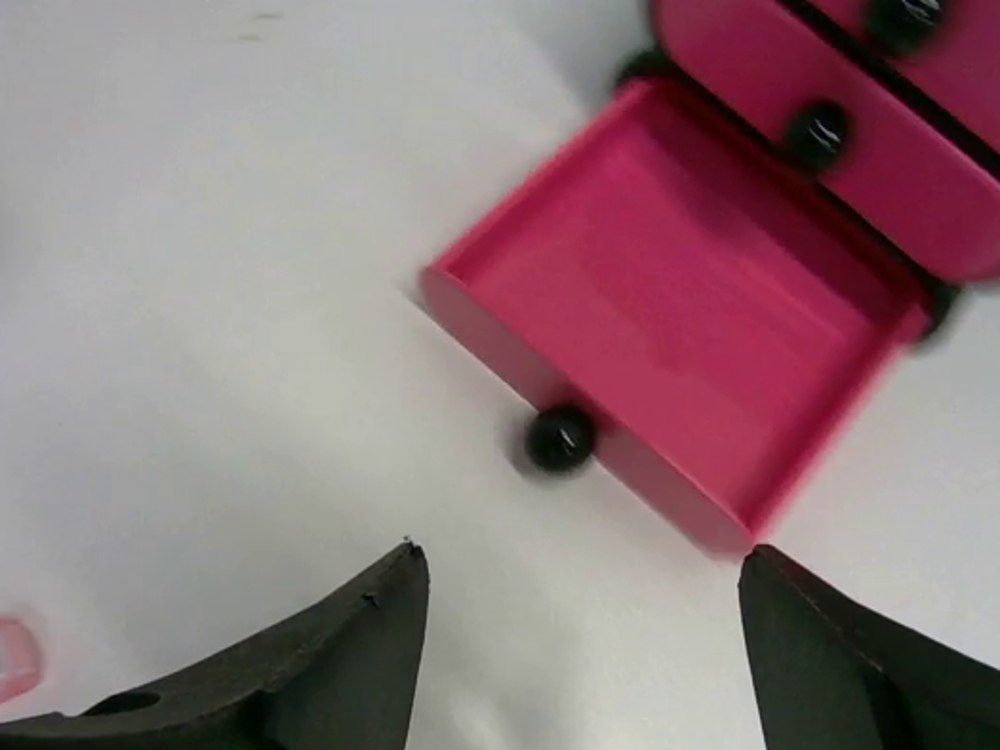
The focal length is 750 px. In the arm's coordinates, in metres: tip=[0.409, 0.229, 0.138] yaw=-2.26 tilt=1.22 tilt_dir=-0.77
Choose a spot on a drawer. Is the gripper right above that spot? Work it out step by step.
Drawer: at (913, 185)
Going straight down, the gripper lands at: (503, 647)
Error right in the picture ≈ 0.143 m
Error up in the picture ≈ 0.167 m
Picture right, in the arm's axes = (cos(yaw), sin(yaw)) = (cos(-2.26), sin(-2.26)) = (-0.636, -0.772)
Picture up, in the arm's axes = (-sin(yaw), cos(yaw)) = (0.772, -0.636)
Move = error right · picture right + error up · picture up = 0.143 · (-0.636, -0.772) + 0.167 · (0.772, -0.636) = (0.038, -0.217) m
Goal = tip + move = (0.409, 0.229) + (0.038, -0.217) = (0.447, 0.012) m
Length of the move = √(0.038² + (-0.217)²) = 0.220 m
Lined up (within 0.02 m)? 0.220 ≥ 0.02, so no
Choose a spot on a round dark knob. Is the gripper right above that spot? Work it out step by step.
Round dark knob: at (816, 138)
Going straight down, the gripper lands at: (503, 647)
Error right in the picture ≈ 0.100 m
Error up in the picture ≈ 0.178 m
Picture right, in the arm's axes = (cos(yaw), sin(yaw)) = (cos(-2.26), sin(-2.26)) = (-0.636, -0.772)
Picture up, in the arm's axes = (-sin(yaw), cos(yaw)) = (0.772, -0.636)
Move = error right · picture right + error up · picture up = 0.100 · (-0.636, -0.772) + 0.178 · (0.772, -0.636) = (0.074, -0.190) m
Goal = tip + move = (0.409, 0.229) + (0.074, -0.190) = (0.483, 0.039) m
Length of the move = √(0.074² + (-0.190)²) = 0.204 m
Lined up (within 0.02 m)? 0.204 ≥ 0.02, so no
